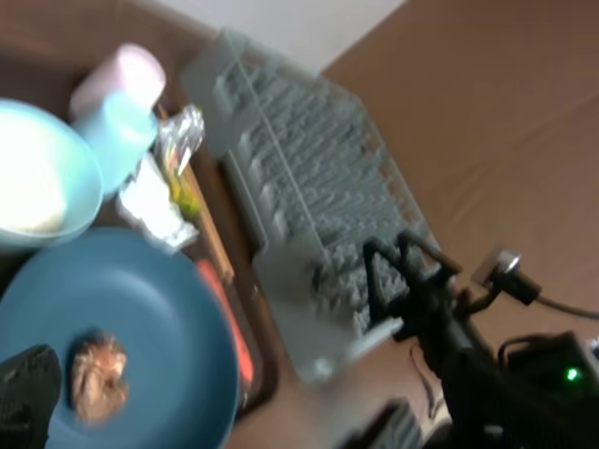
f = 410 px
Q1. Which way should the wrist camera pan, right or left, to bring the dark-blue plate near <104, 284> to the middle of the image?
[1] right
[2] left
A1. 2

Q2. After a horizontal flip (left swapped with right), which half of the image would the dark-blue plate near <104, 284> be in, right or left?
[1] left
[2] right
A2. 2

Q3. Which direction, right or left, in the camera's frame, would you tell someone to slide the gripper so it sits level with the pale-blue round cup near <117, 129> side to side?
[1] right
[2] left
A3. 2

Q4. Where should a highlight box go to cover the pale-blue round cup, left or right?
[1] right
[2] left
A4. 2

